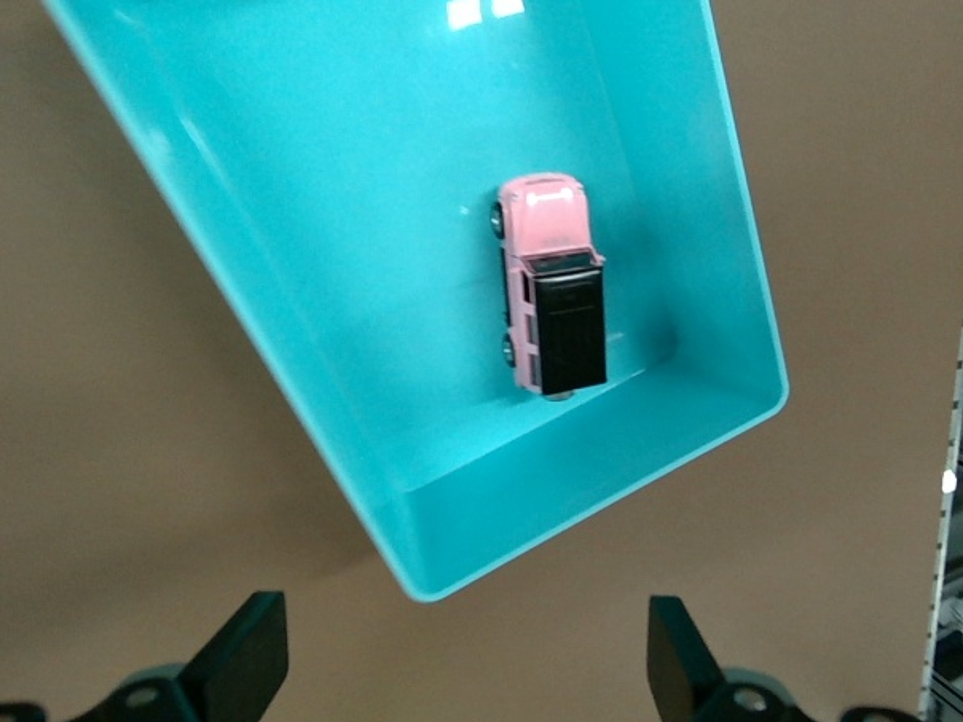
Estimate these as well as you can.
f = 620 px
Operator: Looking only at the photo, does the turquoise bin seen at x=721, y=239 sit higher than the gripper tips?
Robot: yes
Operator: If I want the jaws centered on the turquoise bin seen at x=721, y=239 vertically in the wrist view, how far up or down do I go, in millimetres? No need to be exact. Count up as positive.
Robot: +118
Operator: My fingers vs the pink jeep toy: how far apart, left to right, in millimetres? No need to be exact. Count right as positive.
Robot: +30
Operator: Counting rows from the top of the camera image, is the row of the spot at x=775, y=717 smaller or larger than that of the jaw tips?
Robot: larger
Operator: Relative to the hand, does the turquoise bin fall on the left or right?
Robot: right
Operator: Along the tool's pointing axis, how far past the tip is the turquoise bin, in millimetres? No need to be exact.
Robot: 183
